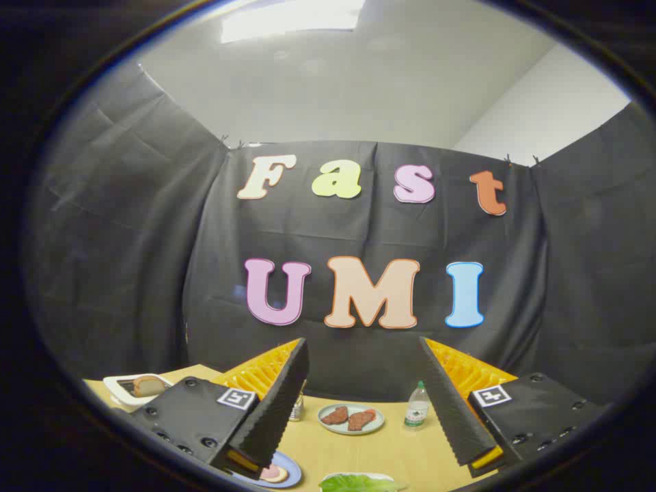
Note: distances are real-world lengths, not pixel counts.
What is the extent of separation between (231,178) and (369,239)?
34.22 inches

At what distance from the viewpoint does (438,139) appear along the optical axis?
6.359 feet

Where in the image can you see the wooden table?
(368,452)

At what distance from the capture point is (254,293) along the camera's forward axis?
0.924 metres

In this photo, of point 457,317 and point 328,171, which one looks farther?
point 328,171

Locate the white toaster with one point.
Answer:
(122, 391)

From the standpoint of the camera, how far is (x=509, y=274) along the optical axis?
2.340ft

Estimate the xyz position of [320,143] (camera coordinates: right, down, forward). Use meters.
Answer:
(-0.063, -0.652, 1.129)

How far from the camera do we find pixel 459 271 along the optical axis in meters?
0.777

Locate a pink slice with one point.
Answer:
(273,473)

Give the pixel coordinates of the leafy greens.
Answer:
(357,484)

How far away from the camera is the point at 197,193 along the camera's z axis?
42.83 inches

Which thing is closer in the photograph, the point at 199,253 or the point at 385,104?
the point at 199,253

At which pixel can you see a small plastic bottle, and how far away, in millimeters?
(416, 406), 412 millimeters

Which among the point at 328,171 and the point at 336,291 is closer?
the point at 336,291

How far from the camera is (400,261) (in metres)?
0.838

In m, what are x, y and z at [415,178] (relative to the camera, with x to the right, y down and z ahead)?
(0.397, -0.367, 0.946)

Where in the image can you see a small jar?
[296,408]

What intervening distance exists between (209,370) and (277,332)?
421 millimetres

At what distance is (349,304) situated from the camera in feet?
2.735

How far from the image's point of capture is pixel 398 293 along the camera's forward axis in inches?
31.70

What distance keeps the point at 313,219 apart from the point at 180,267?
747mm

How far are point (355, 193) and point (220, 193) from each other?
0.745 meters
